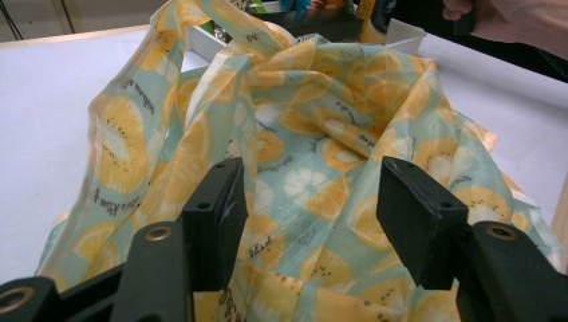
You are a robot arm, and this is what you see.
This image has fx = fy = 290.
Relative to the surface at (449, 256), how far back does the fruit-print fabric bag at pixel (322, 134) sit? Roughly 17.4 cm.
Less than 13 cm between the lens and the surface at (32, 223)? no
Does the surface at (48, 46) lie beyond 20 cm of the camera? yes
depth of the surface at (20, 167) About 20.5 cm.
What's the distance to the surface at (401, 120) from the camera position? About 18.7 cm from the camera.
